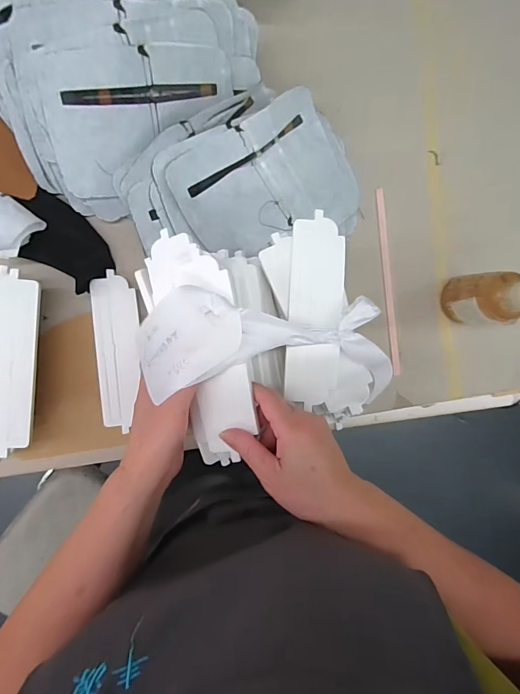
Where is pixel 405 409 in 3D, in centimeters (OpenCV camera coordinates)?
(20.1, 8.6, 53.6)

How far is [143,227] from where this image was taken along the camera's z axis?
0.431m

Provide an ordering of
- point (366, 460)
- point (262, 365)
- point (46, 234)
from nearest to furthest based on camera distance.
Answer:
point (262, 365)
point (46, 234)
point (366, 460)

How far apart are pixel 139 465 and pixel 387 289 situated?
1.246 feet

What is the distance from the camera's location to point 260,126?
421 mm

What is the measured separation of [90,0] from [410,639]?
0.534 metres

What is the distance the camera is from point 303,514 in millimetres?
307

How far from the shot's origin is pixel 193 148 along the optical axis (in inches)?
16.60

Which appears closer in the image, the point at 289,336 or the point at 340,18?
the point at 289,336

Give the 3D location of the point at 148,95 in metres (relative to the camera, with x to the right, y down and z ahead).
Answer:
(-0.113, -0.253, 0.387)

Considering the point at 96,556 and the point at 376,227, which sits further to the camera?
the point at 376,227

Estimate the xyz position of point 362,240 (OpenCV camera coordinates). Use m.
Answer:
(0.141, -0.147, 0.534)

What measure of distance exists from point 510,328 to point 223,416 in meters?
0.454

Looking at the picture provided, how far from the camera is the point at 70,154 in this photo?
15.73 inches

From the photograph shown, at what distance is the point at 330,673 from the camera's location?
0.172 metres

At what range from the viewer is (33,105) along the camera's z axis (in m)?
0.370

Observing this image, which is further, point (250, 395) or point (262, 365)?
point (262, 365)

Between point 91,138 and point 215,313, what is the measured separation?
0.788ft

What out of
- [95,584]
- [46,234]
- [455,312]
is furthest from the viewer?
[455,312]

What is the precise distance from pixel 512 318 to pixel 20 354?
1.813ft

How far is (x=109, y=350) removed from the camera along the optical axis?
1.510ft

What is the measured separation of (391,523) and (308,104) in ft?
1.442

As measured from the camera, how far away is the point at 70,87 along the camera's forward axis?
36.7cm
